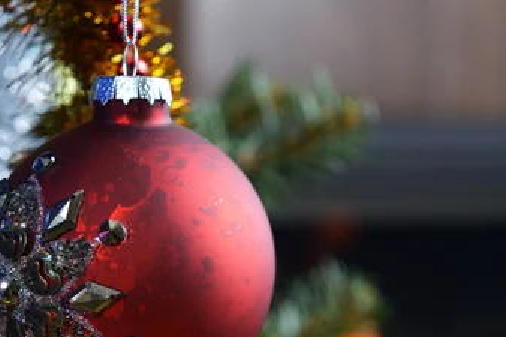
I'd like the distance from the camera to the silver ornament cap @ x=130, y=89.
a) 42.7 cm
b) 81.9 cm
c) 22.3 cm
a
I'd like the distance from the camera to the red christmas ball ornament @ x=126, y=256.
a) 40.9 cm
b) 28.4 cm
a
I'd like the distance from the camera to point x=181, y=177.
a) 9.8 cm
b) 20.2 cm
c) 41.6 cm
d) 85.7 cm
c
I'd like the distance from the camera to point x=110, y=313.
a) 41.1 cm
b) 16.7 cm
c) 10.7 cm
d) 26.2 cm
a
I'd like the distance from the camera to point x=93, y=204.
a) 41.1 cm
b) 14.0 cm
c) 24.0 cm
a
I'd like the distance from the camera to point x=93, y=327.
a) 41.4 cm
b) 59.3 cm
a
